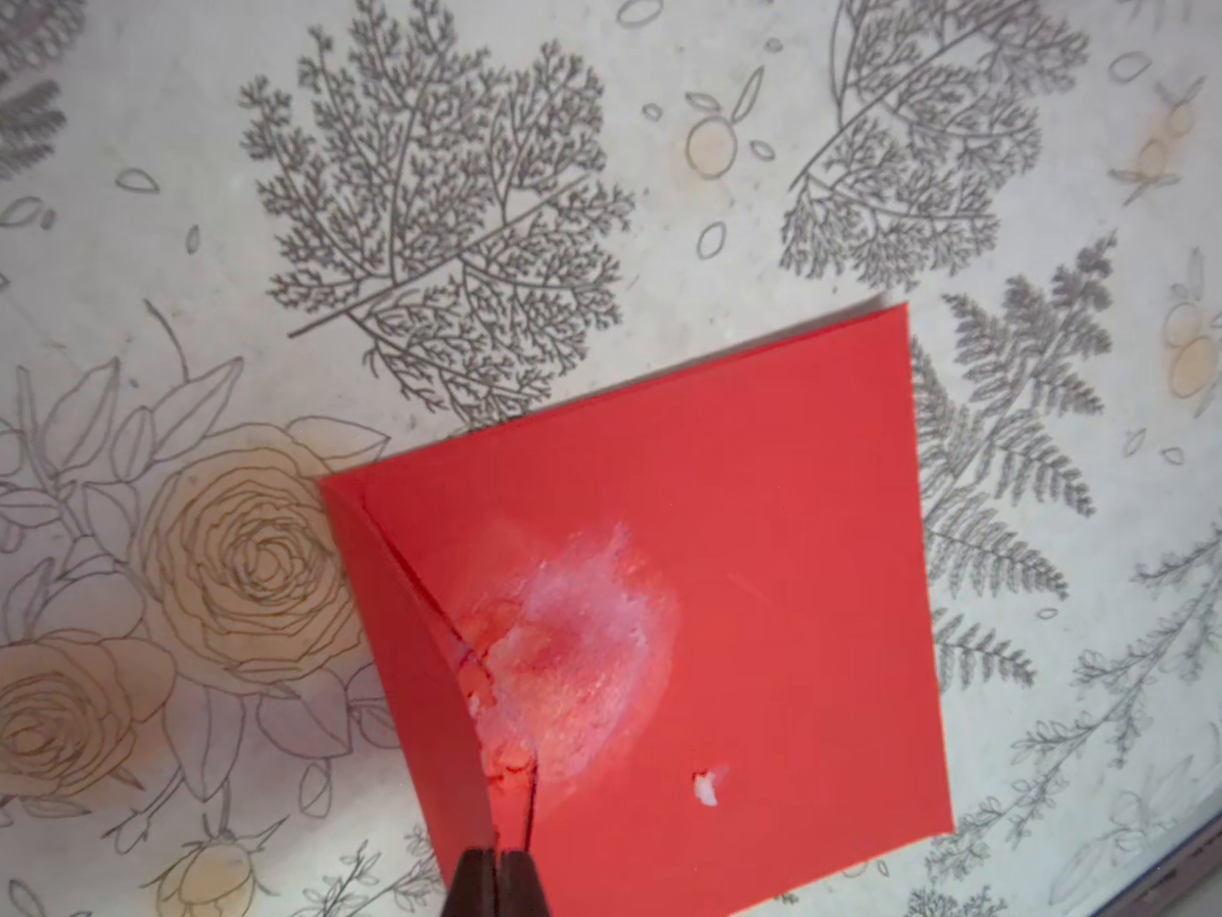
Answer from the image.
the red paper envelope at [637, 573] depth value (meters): 0.12
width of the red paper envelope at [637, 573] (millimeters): 109
